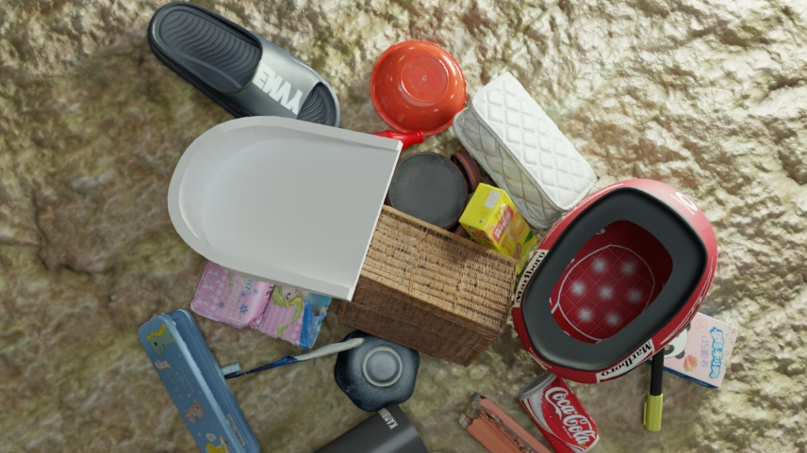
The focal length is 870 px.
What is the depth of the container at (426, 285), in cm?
104.6
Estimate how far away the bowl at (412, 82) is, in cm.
112.0
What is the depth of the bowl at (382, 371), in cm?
107.5
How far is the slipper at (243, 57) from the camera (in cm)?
106.3
